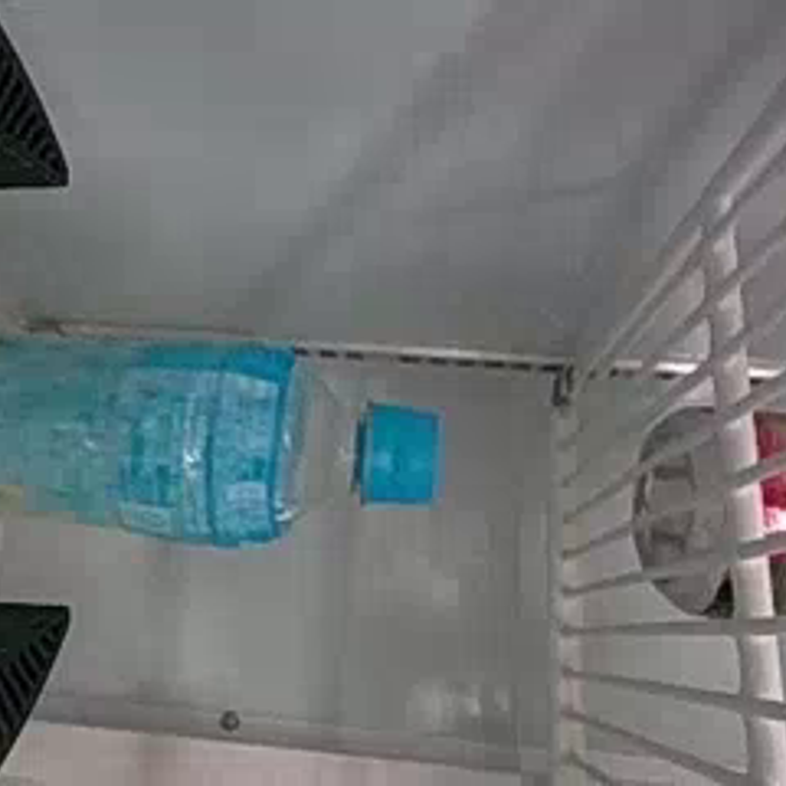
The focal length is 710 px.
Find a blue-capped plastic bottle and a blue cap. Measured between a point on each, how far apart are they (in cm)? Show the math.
Blue-capped plastic bottle: at (185, 443), depth ≈ 19.7 cm
Blue cap: at (401, 443), depth ≈ 21.0 cm
Offset in the image plane ≈ 6.1 cm
Depth offset = 21.0 − 19.7 = 1.3 cm
Total distance = √(offset in the image plane² + depth offset²) = √(6.1² + 1.3²) = 6.2 cm
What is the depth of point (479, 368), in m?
0.371
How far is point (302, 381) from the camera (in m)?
0.212
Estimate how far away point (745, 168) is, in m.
0.186
